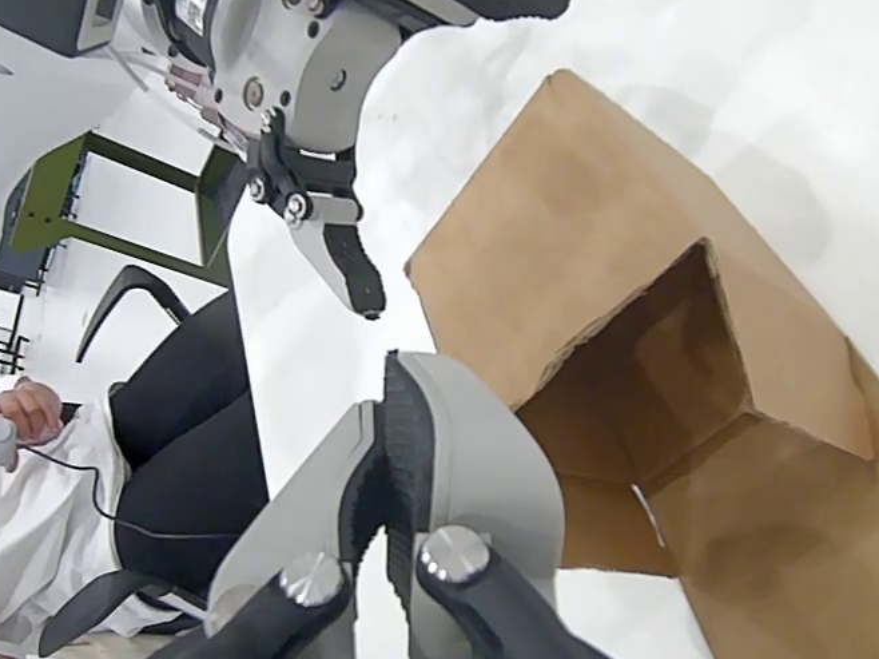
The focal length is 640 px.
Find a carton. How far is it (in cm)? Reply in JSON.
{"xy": [719, 440], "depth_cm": 20.6}
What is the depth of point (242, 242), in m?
0.626
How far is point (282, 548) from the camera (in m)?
0.089
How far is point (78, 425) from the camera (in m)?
0.898
